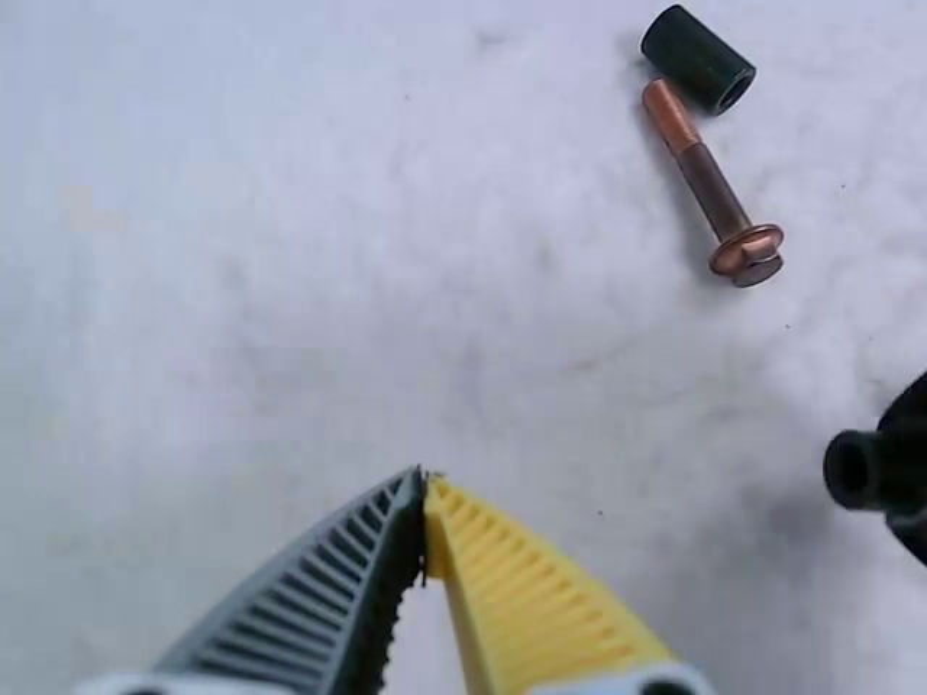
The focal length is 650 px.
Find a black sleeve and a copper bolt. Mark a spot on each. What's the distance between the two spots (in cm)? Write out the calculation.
Black sleeve: at (695, 60), depth ≈ 20.3 cm
Copper bolt: at (713, 180), depth ≈ 19.1 cm
Difference across the image ≈ 4.0 cm
Depth difference = 20.3 - 19.1 = 1.2 cm
Total distance = √(difference across the image² + depth difference²) = √(4.0² + 1.2²) = 4.2 cm
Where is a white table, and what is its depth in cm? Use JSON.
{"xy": [262, 261], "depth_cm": 19.0}
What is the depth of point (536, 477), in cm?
17.0
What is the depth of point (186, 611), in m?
0.158
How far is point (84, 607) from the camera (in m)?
0.158
